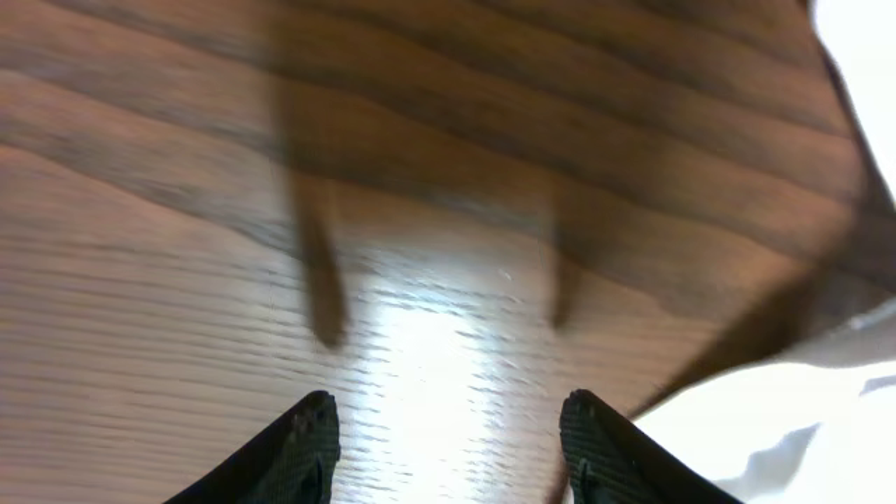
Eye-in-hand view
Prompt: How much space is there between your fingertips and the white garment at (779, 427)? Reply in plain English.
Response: The Euclidean distance from the gripper fingertips to the white garment at (779, 427) is 9.7 cm.

